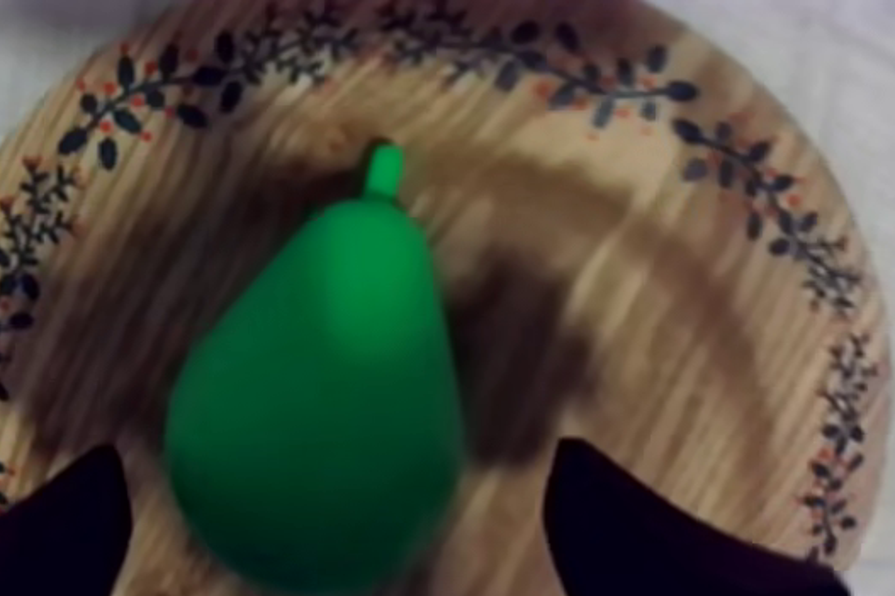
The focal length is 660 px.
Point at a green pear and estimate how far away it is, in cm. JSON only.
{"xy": [326, 403], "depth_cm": 11.7}
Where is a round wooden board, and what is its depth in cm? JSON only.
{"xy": [659, 255], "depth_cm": 15.3}
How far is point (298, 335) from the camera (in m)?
0.118
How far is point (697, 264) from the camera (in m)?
0.153
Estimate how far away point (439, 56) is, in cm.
14.0
